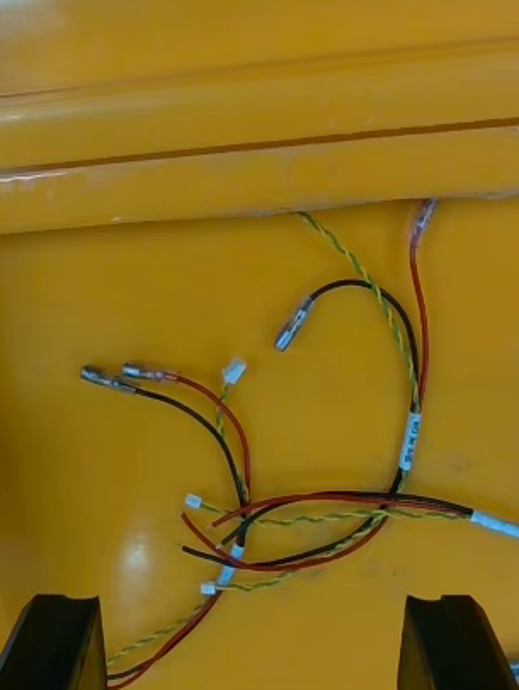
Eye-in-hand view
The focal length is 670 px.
> In this image, is the surface at (387, 424) over 200 mm away from the camera?
yep
> Range to the surface at (123, 388)? Roughly is fine.
250 mm
> Which sits in front relative to the camera, the surface at (436, 2) or the surface at (395, 665)?
the surface at (436, 2)
> The surface at (337, 675) — depth? Roughly is fine.
299 mm
> Is the gap between the camera and the surface at (502, 486) smaller than 600 mm?
yep
